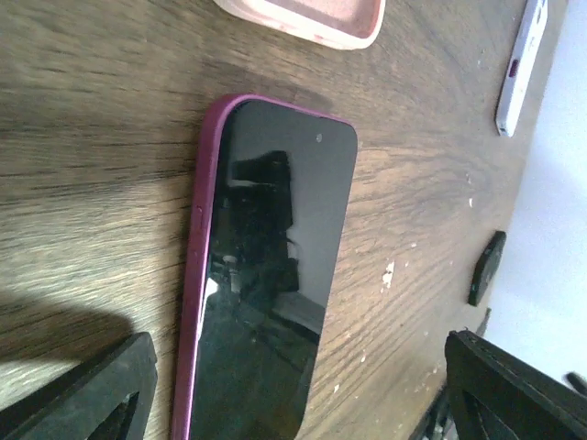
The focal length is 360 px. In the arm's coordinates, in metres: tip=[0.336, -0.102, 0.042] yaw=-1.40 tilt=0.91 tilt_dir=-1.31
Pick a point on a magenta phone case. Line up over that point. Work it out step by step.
Magenta phone case: at (216, 115)
Going straight down, the gripper lands at: (230, 317)
Gap right in the image ≈ 0.000 m
Gap up in the image ≈ 0.060 m
Image right, in the arm's axes = (cos(yaw), sin(yaw)) = (cos(-1.40), sin(-1.40)) = (0.170, -0.985)
Image up, in the arm's axes = (-sin(yaw), cos(yaw)) = (0.985, 0.170)
Move = gap right × image right + gap up × image up = 0.000 × (0.170, -0.985) + 0.060 × (0.985, 0.170) = (0.059, 0.010) m
Goal = tip + move = (0.336, -0.102) + (0.059, 0.010) = (0.395, -0.092) m
Distance to move = √(0.059² + 0.010²) = 0.060 m
Lined up before moving (within 0.02 m)? 0.060 ≥ 0.02, so no
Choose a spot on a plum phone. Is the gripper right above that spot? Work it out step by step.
Plum phone: at (276, 165)
Going straight down, the gripper lands at: (230, 317)
Gap right in the image ≈ 0.021 m
Gap up in the image ≈ 0.044 m
Image right, in the arm's axes = (cos(yaw), sin(yaw)) = (cos(-1.40), sin(-1.40)) = (0.170, -0.985)
Image up, in the arm's axes = (-sin(yaw), cos(yaw)) = (0.985, 0.170)
Move = gap right × image right + gap up × image up = 0.021 × (0.170, -0.985) + 0.044 × (0.985, 0.170) = (0.047, -0.013) m
Goal = tip + move = (0.336, -0.102) + (0.047, -0.013) = (0.383, -0.115) m
Distance to move = √(0.047² + (-0.013)²) = 0.049 m
Lined up (within 0.02 m)? 0.049 ≥ 0.02, so no
